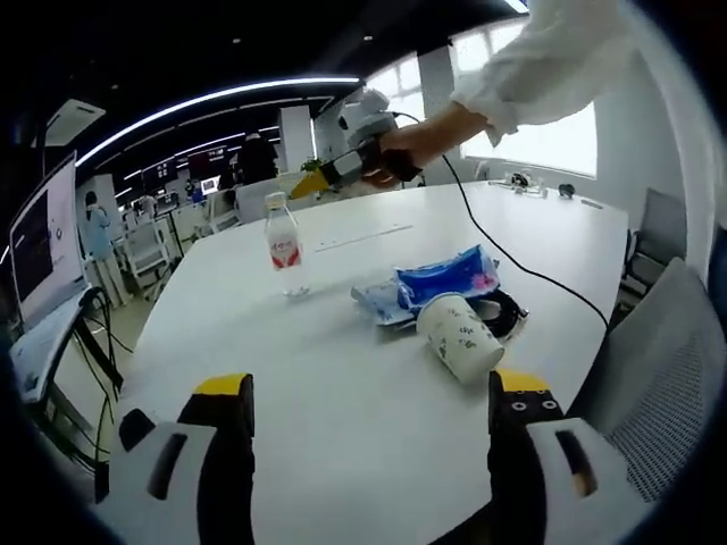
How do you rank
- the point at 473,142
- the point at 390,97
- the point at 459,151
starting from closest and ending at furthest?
the point at 473,142 → the point at 459,151 → the point at 390,97

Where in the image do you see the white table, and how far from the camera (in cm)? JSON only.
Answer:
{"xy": [375, 432], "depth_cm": 17.8}

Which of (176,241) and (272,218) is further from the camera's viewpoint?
(176,241)

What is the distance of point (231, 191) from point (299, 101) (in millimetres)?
3962

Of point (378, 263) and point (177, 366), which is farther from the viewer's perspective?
point (378, 263)

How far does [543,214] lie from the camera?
0.753 metres

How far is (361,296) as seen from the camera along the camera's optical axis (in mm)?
338

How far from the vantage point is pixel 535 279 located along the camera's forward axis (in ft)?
1.193

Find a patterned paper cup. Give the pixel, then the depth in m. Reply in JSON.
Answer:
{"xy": [460, 337], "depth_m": 0.202}

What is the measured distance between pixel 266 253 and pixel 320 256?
0.175 metres

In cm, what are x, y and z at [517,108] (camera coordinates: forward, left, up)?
(22.9, -20.3, 22.4)

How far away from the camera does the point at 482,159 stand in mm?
2358

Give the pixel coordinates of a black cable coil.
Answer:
(507, 309)

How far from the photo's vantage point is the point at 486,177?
231.8 cm

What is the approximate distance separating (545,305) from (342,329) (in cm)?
31.0

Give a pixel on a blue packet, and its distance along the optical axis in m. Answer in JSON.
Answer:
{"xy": [445, 277], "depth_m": 0.316}

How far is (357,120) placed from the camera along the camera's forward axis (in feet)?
0.932

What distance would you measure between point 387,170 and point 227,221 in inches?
102.37

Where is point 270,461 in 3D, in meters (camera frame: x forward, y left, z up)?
(0.147, 0.089, -0.170)

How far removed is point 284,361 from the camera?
264 mm

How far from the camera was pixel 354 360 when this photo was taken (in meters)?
0.261

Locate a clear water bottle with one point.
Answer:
(283, 245)
